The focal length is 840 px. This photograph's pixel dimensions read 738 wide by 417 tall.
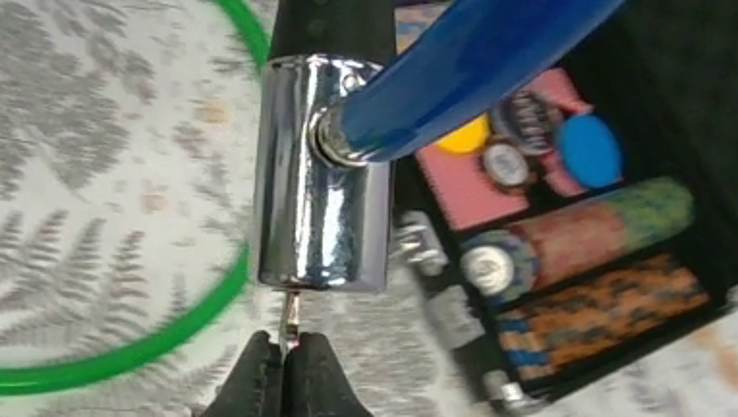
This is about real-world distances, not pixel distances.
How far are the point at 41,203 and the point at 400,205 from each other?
0.185 meters

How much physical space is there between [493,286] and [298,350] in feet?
1.095

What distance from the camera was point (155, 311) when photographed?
0.386 m

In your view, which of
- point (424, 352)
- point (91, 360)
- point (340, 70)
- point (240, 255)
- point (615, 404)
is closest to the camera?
point (340, 70)

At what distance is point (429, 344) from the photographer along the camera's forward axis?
454 millimetres

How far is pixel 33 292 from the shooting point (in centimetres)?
36.3

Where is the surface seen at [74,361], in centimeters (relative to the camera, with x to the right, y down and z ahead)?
(-13.1, 6.8, 35.8)

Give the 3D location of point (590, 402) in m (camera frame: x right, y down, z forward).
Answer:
(0.127, 0.113, 0.491)

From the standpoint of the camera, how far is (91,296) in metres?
0.375

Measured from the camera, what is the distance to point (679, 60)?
0.576 m

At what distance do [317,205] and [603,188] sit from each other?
0.447 m

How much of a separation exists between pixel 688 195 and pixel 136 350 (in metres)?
0.353

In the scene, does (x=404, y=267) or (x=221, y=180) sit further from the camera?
(x=404, y=267)

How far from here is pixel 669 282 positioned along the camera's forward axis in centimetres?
50.9

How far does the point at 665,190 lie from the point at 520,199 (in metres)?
0.098

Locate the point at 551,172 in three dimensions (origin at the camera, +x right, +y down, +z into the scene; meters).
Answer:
(0.111, -0.021, 0.531)

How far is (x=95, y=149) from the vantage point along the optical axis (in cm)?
40.8

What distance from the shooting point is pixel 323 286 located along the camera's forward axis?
0.434ft

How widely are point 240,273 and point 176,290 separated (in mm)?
33

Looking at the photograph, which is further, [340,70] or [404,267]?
[404,267]

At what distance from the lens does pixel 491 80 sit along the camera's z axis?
89 millimetres

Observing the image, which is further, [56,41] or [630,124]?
[630,124]

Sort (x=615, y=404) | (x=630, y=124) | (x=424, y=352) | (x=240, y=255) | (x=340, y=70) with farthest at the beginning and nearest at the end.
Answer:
(x=630, y=124)
(x=615, y=404)
(x=424, y=352)
(x=240, y=255)
(x=340, y=70)
